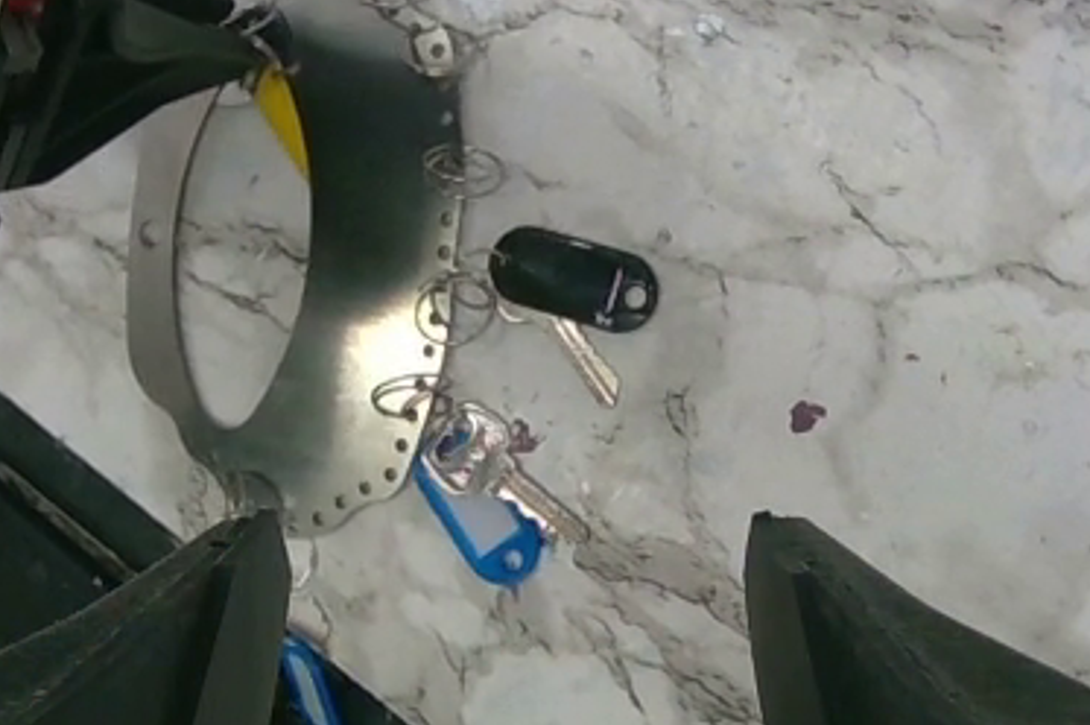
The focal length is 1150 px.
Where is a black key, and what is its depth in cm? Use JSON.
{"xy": [562, 276], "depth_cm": 31.5}
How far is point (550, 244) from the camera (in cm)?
31.7
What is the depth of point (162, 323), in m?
0.372
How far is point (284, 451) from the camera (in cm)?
35.5
